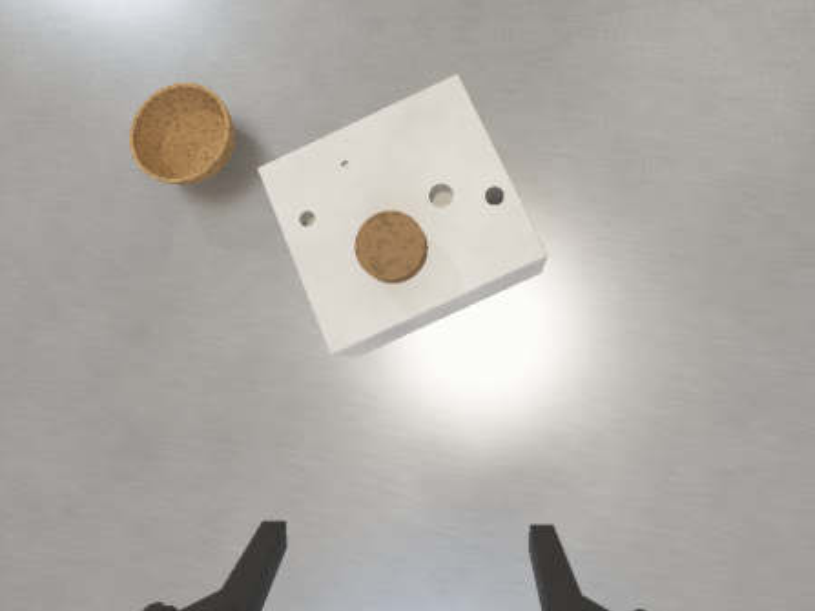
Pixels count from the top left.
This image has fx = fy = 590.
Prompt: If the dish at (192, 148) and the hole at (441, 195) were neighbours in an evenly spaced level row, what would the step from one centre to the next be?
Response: 16.8 centimetres

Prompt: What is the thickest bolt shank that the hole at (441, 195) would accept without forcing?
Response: 1.2 centimetres

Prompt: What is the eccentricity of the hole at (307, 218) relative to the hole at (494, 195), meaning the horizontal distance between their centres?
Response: 9.5 centimetres

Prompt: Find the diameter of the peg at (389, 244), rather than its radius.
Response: 3.4 centimetres

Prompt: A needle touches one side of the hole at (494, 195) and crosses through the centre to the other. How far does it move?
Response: 1.0 centimetres

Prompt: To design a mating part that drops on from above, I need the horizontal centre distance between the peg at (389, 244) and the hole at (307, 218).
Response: 4.8 centimetres

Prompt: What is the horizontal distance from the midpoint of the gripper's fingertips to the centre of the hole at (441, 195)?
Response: 13.2 centimetres

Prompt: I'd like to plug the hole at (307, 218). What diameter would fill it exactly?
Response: 0.8 centimetres

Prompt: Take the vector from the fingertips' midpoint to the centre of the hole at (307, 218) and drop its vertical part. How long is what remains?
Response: 14.0 centimetres

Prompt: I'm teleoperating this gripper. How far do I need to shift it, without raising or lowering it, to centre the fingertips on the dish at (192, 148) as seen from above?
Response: 24.5 centimetres

